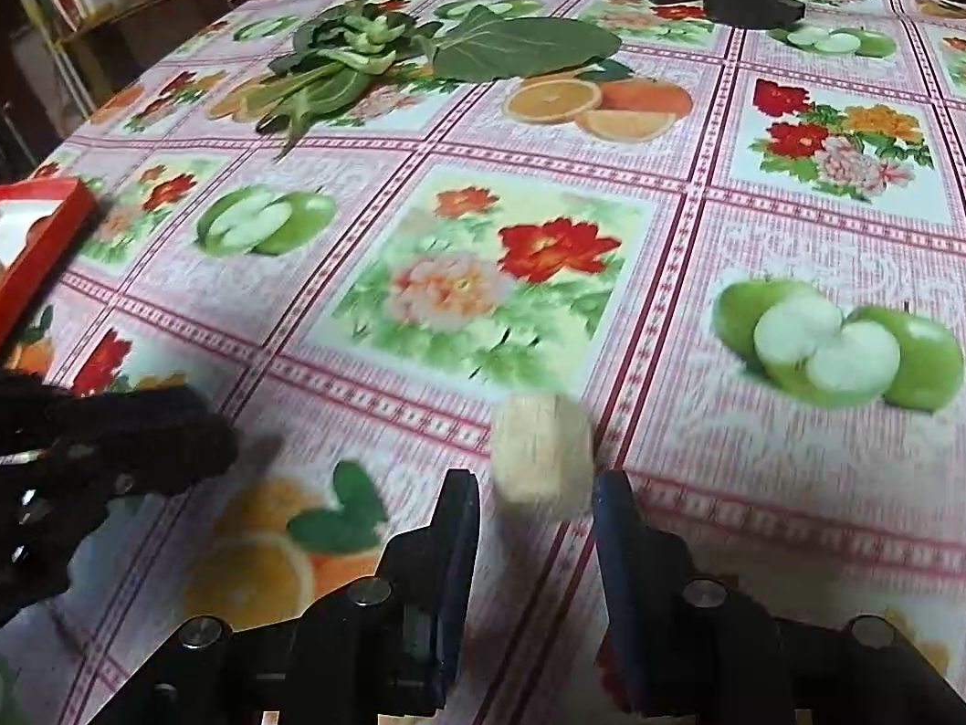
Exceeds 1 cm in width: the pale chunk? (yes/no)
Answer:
yes
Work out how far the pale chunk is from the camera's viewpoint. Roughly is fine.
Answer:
about 13 cm
